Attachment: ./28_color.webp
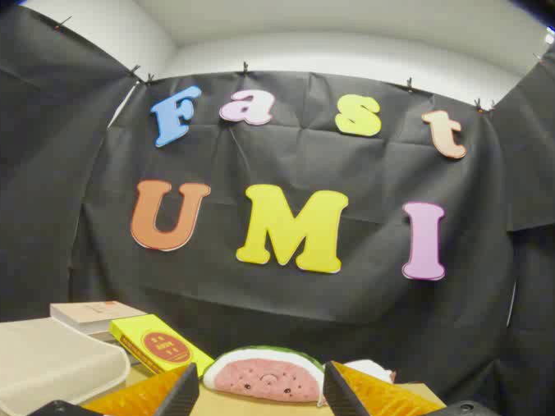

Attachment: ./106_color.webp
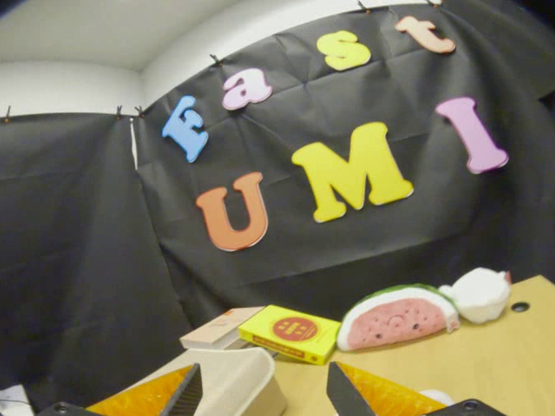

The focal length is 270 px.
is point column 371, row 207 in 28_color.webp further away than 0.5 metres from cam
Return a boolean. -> True
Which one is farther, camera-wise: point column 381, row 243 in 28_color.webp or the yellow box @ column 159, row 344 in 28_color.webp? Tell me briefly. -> Point column 381, row 243 in 28_color.webp is the farther one.
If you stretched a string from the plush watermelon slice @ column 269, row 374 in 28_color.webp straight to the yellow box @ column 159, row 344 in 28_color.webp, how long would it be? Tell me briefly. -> Straight line: 0.284 metres.
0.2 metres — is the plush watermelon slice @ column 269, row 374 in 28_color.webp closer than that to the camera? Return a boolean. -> False
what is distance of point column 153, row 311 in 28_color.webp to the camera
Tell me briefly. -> It's 0.812 metres away.
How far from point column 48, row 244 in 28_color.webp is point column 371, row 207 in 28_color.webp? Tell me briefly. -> Looks like 1.272 metres.
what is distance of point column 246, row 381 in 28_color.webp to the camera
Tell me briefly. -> The camera is 0.437 metres from point column 246, row 381 in 28_color.webp.
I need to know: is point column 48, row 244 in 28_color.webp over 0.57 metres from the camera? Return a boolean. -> True
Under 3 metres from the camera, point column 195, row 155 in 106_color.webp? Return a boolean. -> True
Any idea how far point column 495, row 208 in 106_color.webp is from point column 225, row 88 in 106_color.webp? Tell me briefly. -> Estimated: 1.221 metres.
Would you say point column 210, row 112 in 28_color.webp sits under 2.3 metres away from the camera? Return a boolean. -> True
